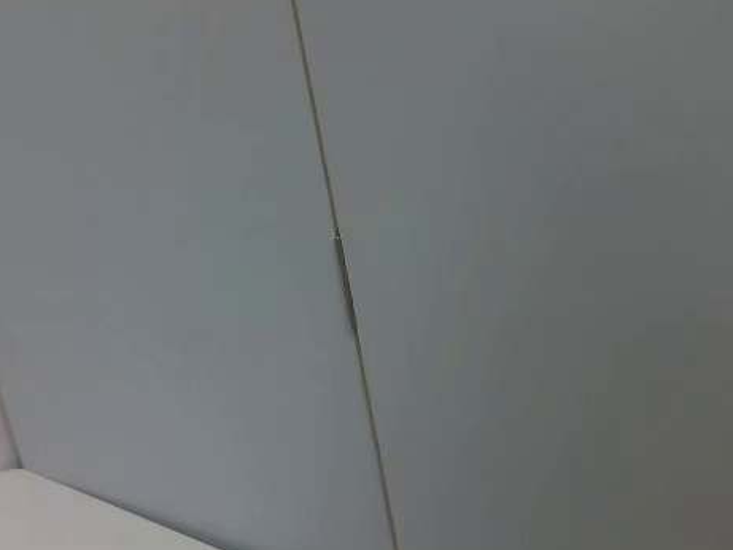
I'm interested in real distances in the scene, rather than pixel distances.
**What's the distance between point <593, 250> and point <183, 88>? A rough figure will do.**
About 0.24m apart.

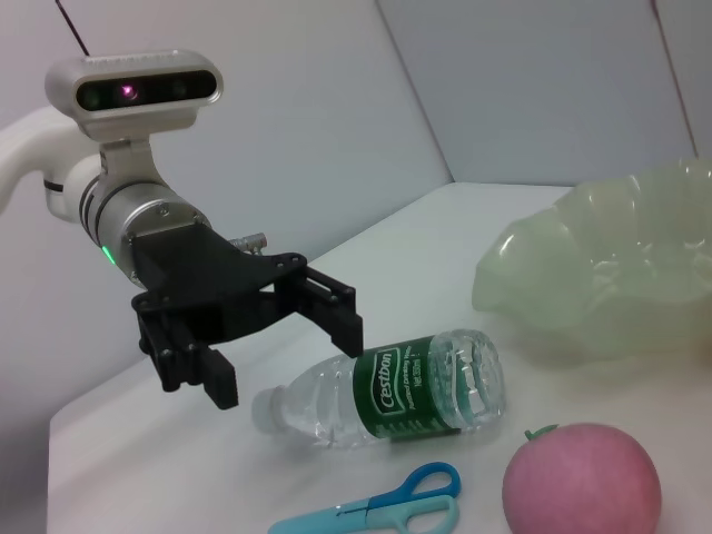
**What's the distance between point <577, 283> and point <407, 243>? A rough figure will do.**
About 0.31m apart.

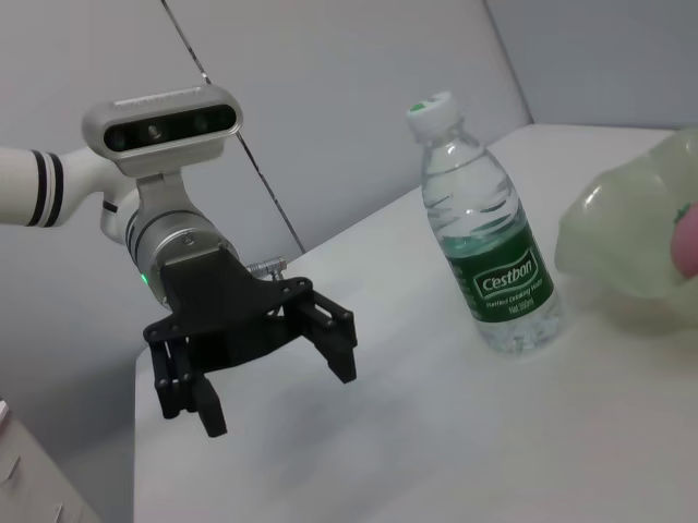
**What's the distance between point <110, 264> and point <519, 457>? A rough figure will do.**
About 0.58m apart.

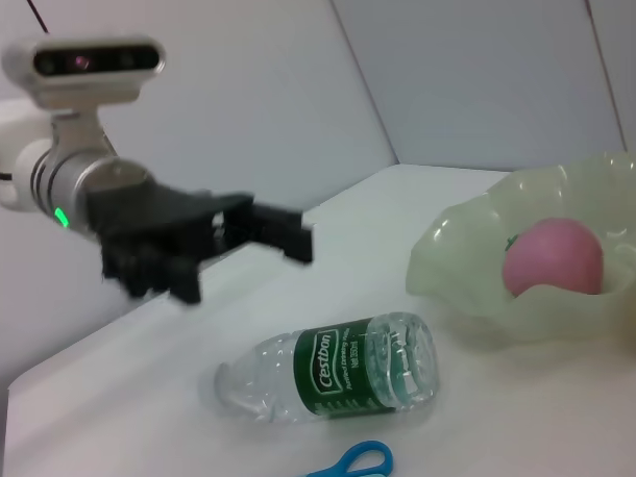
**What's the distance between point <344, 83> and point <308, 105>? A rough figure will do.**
About 0.06m apart.

